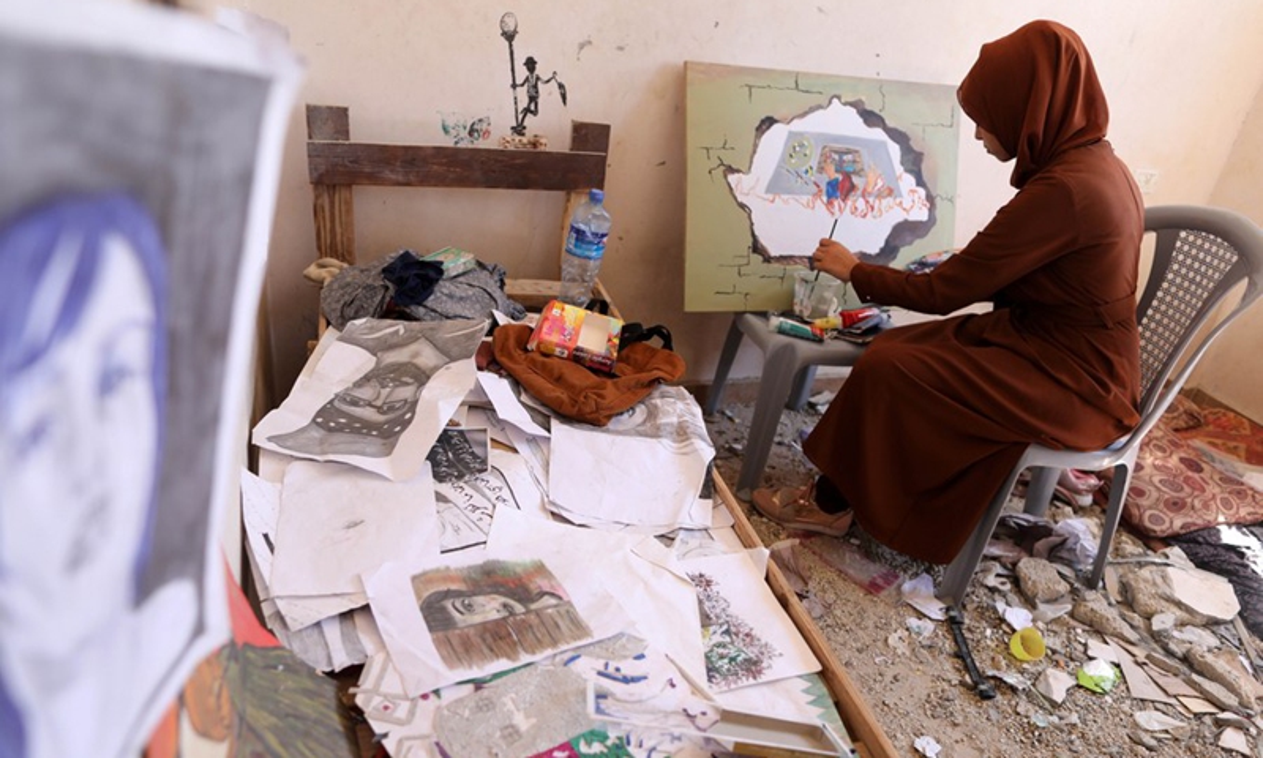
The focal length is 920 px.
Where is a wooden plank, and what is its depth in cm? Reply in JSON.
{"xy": [452, 166], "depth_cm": 224.7}
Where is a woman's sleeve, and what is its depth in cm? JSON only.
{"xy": [982, 256], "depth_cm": 218.2}
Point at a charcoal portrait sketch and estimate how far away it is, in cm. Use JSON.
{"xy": [368, 389], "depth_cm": 177.5}
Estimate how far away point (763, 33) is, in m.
2.550
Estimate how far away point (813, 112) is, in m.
2.632
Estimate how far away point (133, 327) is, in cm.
71.4
